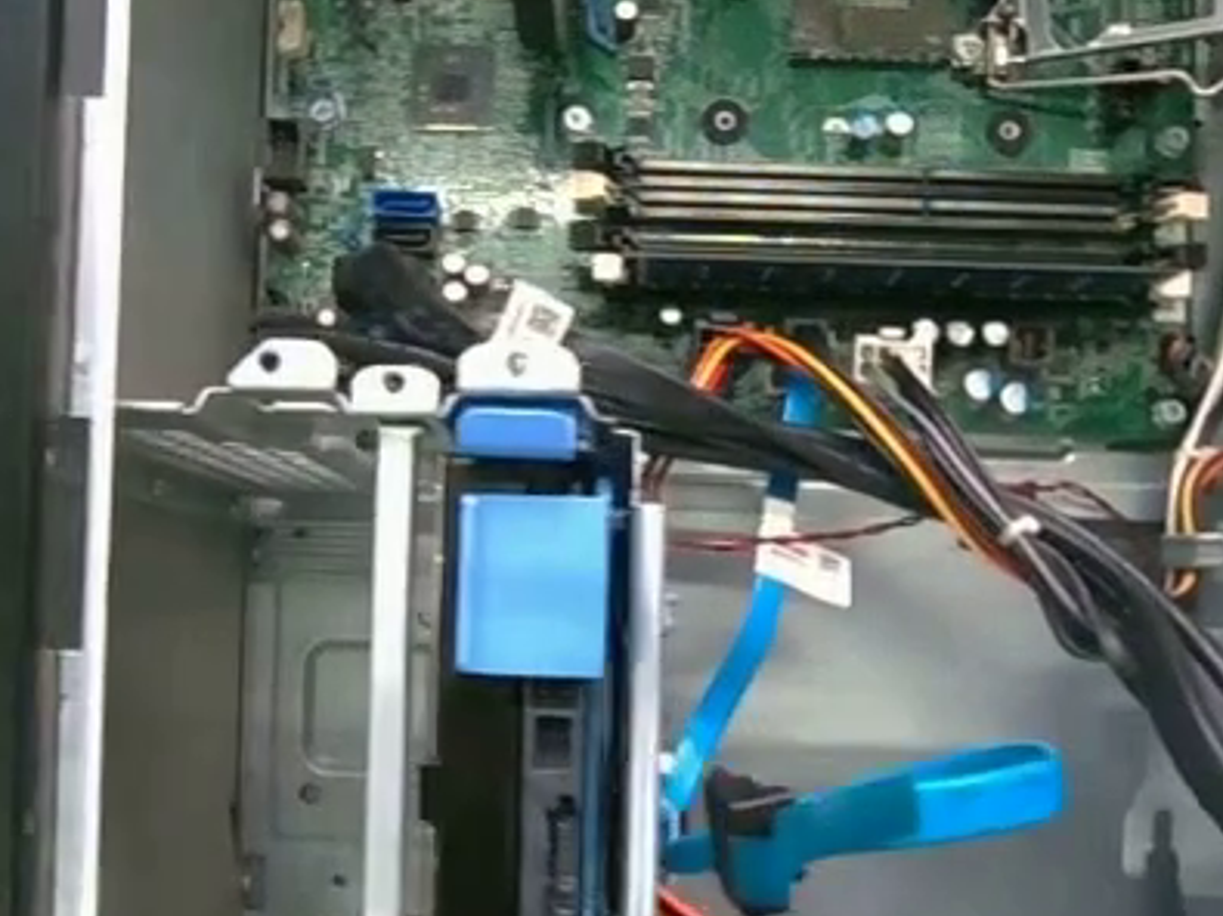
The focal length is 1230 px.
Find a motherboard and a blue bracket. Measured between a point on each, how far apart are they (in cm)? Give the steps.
Motherboard: pixel (654, 69), depth ≈ 32.1 cm
Blue bracket: pixel (979, 793), depth ≈ 19.7 cm
Offset in the image plane ≈ 17.4 cm
Depth offset = 32.1 - 19.7 = 12.4 cm
Total distance = √(offset in the image plane² + depth offset²) = √(17.4² + 12.4²) = 21.4 cm
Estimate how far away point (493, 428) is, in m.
0.174
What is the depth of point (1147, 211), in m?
0.308
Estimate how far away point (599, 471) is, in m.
0.188
